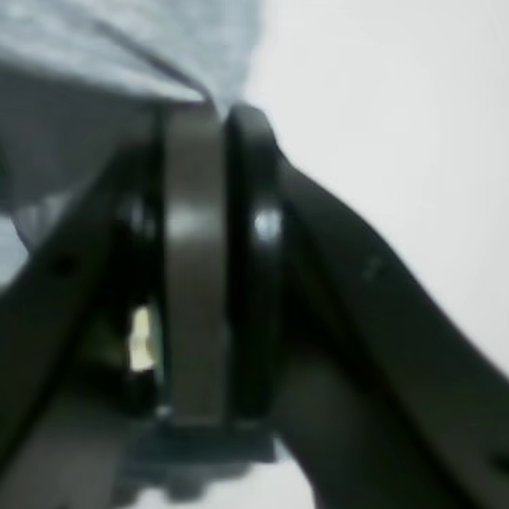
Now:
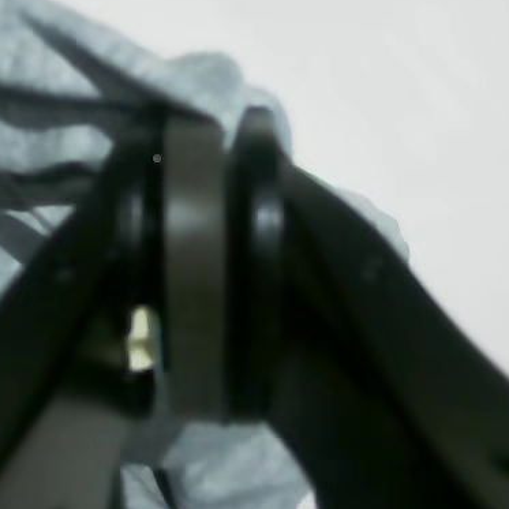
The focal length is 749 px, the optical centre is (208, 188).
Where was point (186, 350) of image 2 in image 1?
on the gripper
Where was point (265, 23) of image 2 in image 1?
out of view
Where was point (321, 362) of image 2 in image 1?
on the gripper
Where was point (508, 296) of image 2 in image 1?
out of view
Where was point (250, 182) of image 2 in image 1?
on the gripper
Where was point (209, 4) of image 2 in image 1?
out of view
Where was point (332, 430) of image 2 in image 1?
on the gripper
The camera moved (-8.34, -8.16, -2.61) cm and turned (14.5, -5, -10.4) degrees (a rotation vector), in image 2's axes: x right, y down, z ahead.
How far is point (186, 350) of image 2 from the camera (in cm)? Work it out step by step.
Match in image 1: it moves with the camera, so can't triangulate
Depth ≈ 9.5 cm
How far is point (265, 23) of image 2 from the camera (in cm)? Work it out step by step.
Match in image 1: out of view, so can't triangulate
Depth ≈ 28.4 cm
